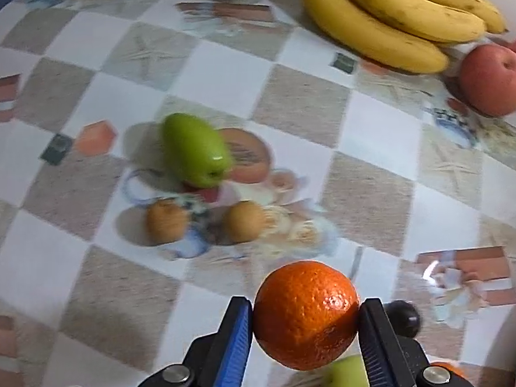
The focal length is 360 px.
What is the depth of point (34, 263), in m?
0.185
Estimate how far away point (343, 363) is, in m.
0.187
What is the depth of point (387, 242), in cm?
24.4
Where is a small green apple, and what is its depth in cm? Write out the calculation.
Position in the image: (196, 150)
Edge pixels: (174, 173), (211, 126)
Span in the image = sqrt((211 - 174)^2 + (173 - 126)^2) = 60 px
Real span: about 3.7 cm
Distance = focal length * real span / span in the image = 360 * 3.7 / 60 = 22.2 cm
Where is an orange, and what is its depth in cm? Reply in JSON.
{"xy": [306, 308], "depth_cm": 11.2}
